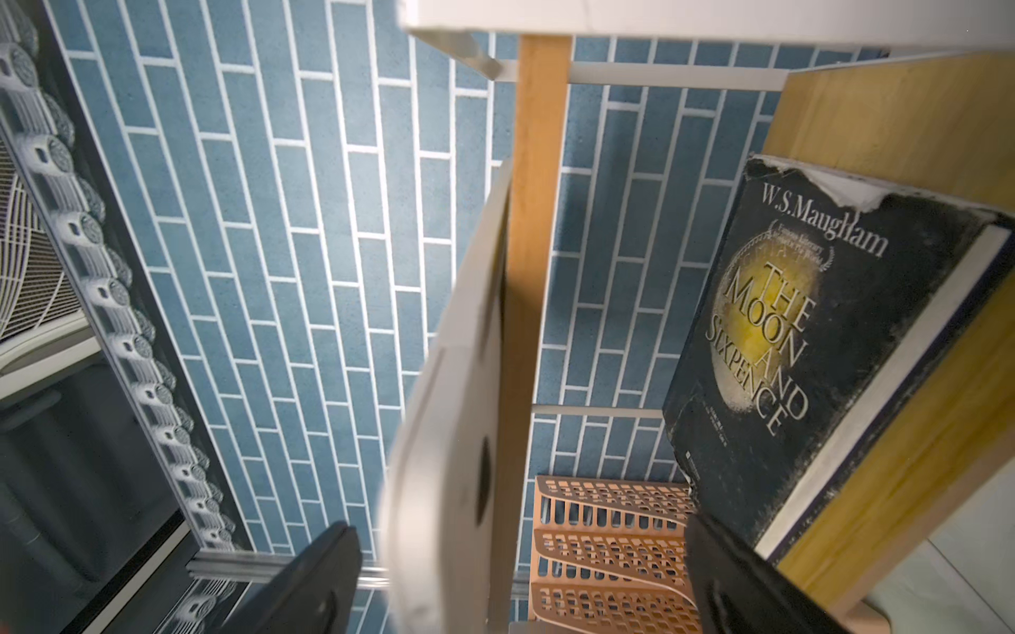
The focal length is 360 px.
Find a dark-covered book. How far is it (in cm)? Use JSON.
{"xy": [858, 269], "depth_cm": 15.6}
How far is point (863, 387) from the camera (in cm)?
14.9
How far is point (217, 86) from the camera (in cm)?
38.5
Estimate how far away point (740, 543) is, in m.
0.075
